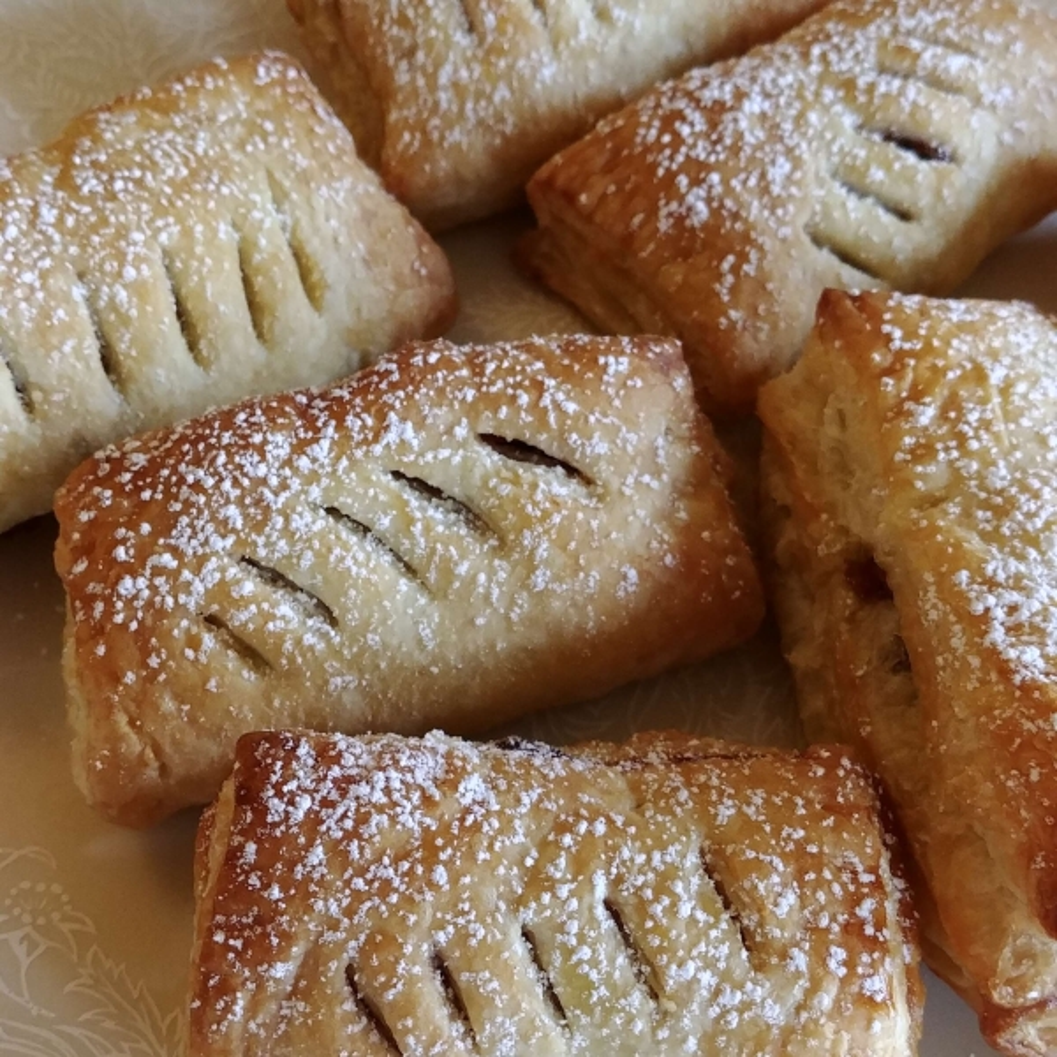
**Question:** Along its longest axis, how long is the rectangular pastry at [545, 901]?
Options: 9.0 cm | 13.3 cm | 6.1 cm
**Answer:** 9.0 cm

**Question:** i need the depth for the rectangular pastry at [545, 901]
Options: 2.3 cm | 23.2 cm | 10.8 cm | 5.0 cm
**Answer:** 23.2 cm

